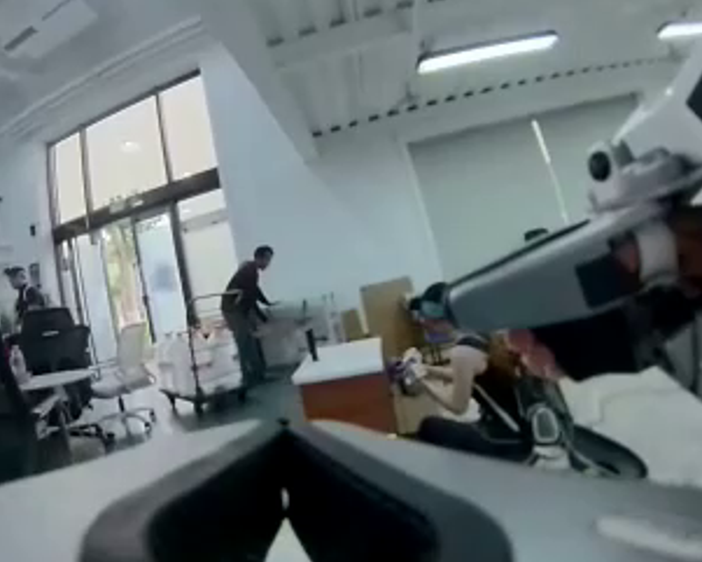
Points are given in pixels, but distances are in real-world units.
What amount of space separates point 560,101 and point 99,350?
732.7 cm

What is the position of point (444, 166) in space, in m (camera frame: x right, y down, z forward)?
(1.212, -1.420, 4.371)

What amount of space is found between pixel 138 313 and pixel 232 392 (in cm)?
267.1

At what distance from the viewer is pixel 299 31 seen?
2217mm

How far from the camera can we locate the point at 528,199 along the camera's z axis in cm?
437.4

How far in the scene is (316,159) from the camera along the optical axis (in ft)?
14.086

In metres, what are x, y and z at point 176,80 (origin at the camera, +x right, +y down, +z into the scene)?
(-2.624, -3.154, 4.483)

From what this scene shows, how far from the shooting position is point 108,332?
4.416 metres

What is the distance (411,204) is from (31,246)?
600.6 centimetres

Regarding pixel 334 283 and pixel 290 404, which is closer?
pixel 290 404

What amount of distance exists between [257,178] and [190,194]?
1098 millimetres

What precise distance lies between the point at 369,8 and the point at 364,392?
2.512 m

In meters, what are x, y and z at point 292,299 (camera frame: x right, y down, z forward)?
(-0.710, 0.236, 4.318)

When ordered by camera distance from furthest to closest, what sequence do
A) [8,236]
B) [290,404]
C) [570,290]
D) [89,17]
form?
[8,236] → [89,17] → [290,404] → [570,290]

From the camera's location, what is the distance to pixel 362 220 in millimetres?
4327

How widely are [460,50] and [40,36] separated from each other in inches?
215.85

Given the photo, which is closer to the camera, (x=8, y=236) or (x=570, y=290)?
(x=570, y=290)

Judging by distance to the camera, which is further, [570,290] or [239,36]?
[239,36]

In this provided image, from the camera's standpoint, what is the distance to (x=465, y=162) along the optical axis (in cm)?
436.8

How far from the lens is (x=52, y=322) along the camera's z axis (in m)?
1.702

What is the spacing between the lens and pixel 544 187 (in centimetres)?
436.6

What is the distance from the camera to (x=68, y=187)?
4566mm

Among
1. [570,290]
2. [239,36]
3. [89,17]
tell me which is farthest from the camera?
[89,17]
